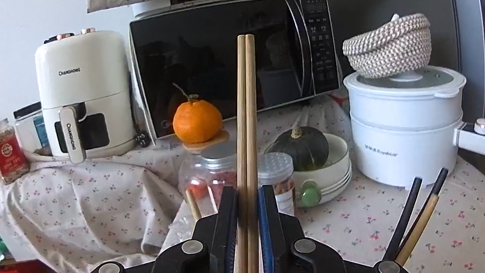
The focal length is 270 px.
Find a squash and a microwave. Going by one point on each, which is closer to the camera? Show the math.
Squash: at (197, 122), depth ≈ 42.9 cm
Microwave: at (184, 48), depth ≈ 50.4 cm
Compare the depths: 42.9 < 50.4
Closer to the camera: squash
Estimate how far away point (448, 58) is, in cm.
48.3
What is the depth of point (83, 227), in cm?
48.8
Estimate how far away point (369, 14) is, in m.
0.680
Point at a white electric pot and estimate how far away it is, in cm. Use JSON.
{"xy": [410, 130], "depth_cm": 36.3}
